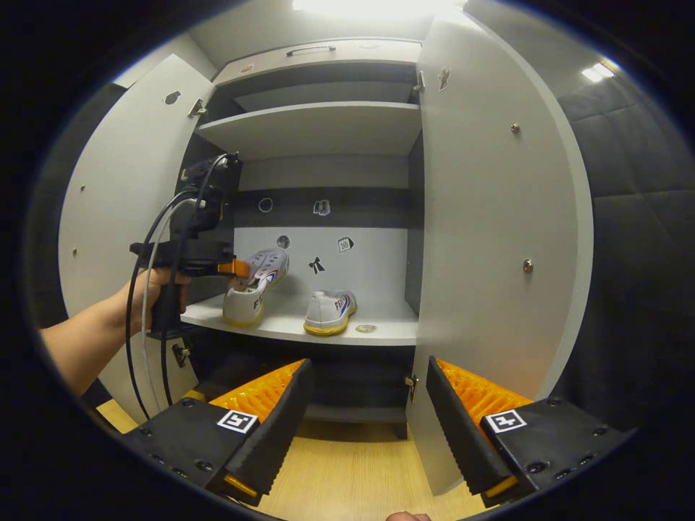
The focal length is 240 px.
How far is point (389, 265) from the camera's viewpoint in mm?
587

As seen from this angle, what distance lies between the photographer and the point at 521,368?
0.281 ft

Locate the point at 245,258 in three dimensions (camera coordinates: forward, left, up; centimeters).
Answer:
(61.3, 29.2, 0.7)

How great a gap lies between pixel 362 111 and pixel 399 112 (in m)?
0.068

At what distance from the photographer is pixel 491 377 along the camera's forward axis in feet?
0.370

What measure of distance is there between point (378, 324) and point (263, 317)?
0.710 feet

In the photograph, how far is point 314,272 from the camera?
0.601m

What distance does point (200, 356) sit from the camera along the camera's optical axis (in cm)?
39.6

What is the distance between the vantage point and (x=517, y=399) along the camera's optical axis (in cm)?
6.7

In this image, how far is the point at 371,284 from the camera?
0.594 meters

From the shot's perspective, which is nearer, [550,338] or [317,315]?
[550,338]

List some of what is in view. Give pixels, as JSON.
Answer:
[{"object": "smaller ceiling lamp", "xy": [594, 71]}]

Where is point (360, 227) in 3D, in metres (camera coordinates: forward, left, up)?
(0.583, -0.033, 0.095)

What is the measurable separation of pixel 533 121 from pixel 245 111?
70.0cm

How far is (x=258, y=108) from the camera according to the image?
1.578 feet

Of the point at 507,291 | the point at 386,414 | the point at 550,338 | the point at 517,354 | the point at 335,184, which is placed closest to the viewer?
the point at 550,338

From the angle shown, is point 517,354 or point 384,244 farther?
point 384,244

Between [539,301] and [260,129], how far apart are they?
551mm
